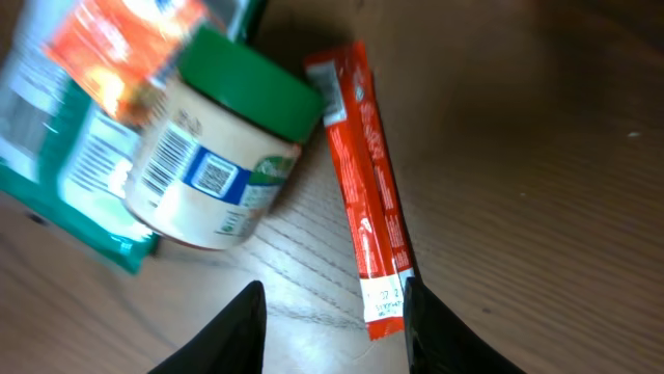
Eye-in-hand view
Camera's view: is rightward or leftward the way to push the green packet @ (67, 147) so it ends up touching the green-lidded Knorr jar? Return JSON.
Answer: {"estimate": "rightward"}
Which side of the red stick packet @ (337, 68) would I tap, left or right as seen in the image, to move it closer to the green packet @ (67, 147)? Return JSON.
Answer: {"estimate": "right"}
